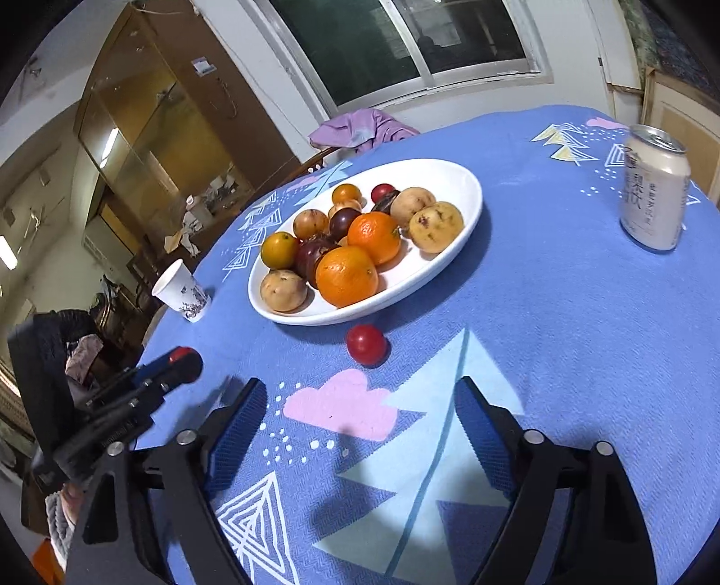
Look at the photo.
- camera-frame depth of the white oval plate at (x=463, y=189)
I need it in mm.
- I'd estimate 238mm.
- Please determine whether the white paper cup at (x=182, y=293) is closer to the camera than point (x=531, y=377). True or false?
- false
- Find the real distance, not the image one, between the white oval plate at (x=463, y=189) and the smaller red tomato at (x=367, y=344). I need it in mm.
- About 177mm.
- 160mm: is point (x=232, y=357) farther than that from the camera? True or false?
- true
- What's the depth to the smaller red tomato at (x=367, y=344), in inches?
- 7.1in or so.
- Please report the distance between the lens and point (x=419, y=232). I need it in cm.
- Somewhere near 19.7cm.
